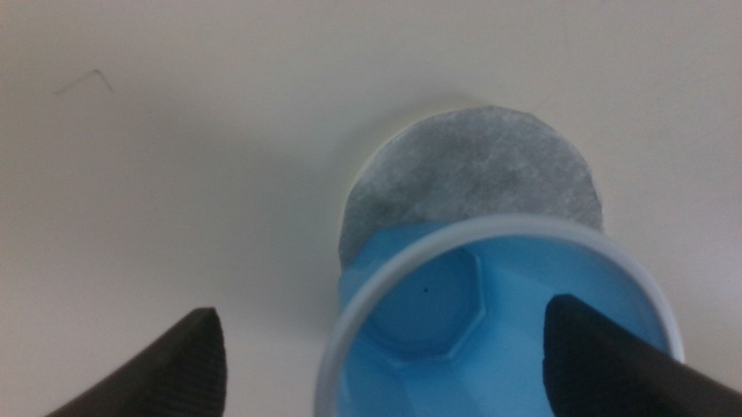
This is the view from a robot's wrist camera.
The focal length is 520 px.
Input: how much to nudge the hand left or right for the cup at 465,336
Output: For the cup at 465,336: 0.03m to the right.
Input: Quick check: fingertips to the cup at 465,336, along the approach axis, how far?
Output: It's 0.06m.
